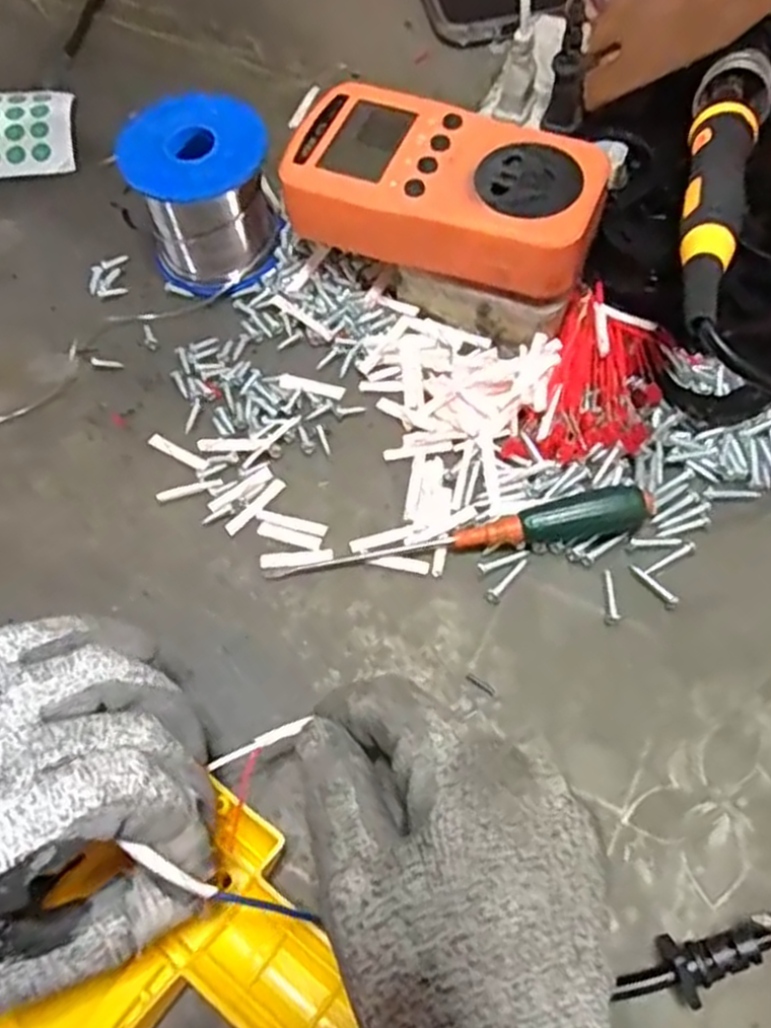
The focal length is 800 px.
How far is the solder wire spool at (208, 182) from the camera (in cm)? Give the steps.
Endpoints: (202, 92), (202, 297)
Actual size ≈ 9.4 cm
Size in pixels = 297 − 92 = 205 px
Distance = focal length × actual size ÷ size in pixels = 800 × 9.4 ÷ 205 = 36.7 cm
